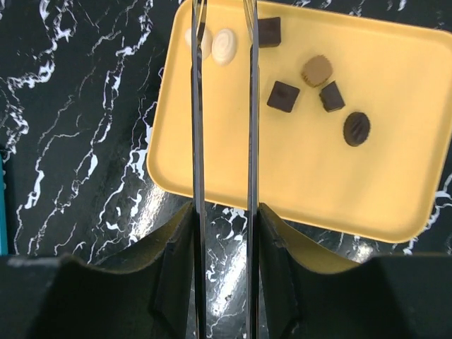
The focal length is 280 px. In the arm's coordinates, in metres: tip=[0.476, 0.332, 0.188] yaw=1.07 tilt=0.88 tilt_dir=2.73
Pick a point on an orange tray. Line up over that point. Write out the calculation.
Orange tray: pixel (371, 190)
Spot straight below the gripper: (242, 190)
Error right in the image: about 0.140 m
Error up in the image: about 0.001 m
Image right, in the arm's axes = (cos(yaw), sin(yaw)) = (cos(1.07), sin(1.07)) = (0.480, 0.877)
Image up, in the arm's axes = (-sin(yaw), cos(yaw)) = (-0.877, 0.480)
Move = error right * image right + error up * image up = 0.140 * (0.480, 0.877) + 0.001 * (-0.877, 0.480) = (0.066, 0.123) m
New position = tip + move = (0.476, 0.332) + (0.066, 0.123) = (0.542, 0.455) m
Length of the move = sqrt(0.066^2 + 0.123^2) = 0.140 m
Lined up already (within 0.02 m)? 0.140 >= 0.02, so no
